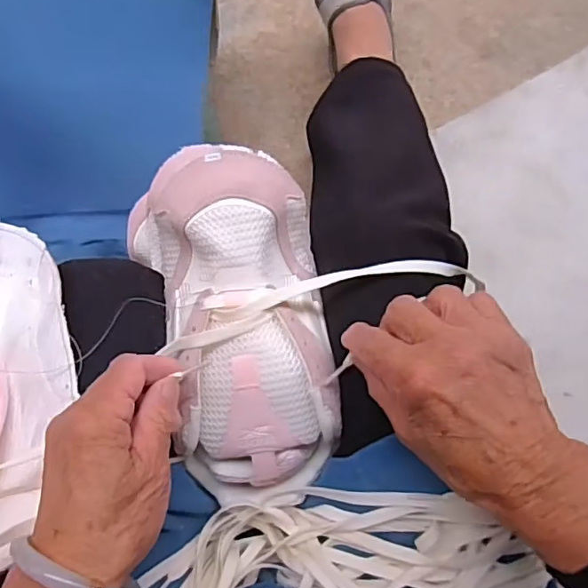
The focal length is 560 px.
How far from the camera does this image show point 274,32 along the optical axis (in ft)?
2.590

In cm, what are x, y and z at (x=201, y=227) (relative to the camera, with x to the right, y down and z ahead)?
(-5.9, -3.9, 33.8)

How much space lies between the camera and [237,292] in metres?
0.347

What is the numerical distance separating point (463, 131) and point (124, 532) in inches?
26.62

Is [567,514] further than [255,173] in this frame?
No

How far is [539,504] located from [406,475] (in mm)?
98

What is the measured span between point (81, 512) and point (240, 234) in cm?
17.9

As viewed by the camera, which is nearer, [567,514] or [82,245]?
[567,514]

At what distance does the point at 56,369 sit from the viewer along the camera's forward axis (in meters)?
0.320

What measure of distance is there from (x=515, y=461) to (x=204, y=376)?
0.576 feet

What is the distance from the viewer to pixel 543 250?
2.441 feet

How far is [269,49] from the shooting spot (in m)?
0.789

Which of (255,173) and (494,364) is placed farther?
(255,173)

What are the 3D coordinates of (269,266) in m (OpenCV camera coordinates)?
(-0.018, -0.015, 0.354)

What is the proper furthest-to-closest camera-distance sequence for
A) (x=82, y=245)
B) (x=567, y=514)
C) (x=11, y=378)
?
(x=82, y=245)
(x=11, y=378)
(x=567, y=514)

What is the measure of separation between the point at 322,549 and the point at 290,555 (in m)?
0.025

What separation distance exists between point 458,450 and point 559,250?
0.547 m

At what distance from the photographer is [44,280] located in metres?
0.340

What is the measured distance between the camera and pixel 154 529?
25.1cm

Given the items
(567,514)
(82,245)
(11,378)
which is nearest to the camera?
(567,514)

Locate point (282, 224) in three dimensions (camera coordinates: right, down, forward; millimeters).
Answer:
(-10, -43, 360)

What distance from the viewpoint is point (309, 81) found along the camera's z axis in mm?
787

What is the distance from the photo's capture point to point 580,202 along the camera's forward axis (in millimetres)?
757
